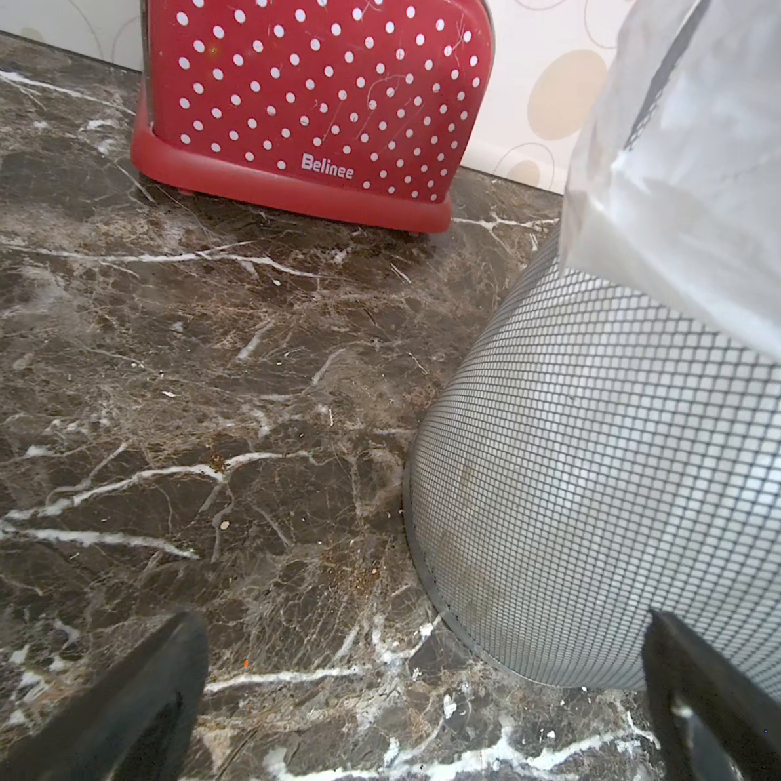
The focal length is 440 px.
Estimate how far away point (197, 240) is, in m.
0.343
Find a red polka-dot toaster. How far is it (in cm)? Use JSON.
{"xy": [309, 99], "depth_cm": 32.3}
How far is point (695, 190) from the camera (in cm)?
9.8
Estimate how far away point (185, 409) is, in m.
0.279
